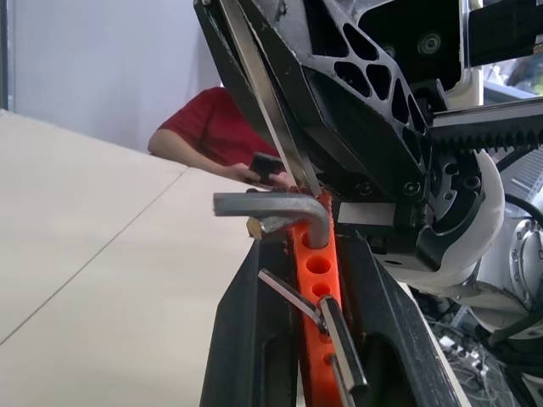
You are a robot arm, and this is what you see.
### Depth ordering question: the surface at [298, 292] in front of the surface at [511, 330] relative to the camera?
Yes.

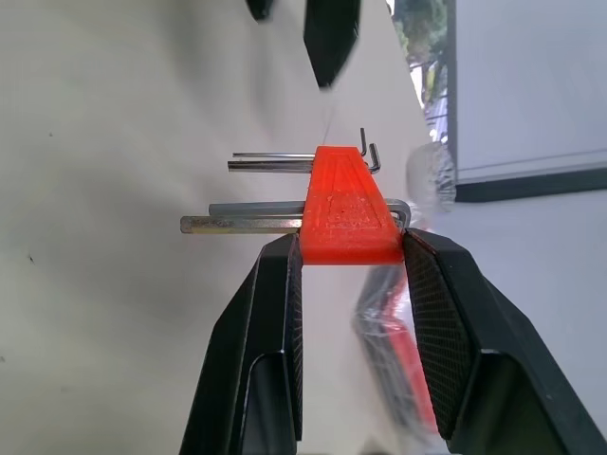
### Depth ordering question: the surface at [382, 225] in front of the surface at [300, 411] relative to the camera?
No.

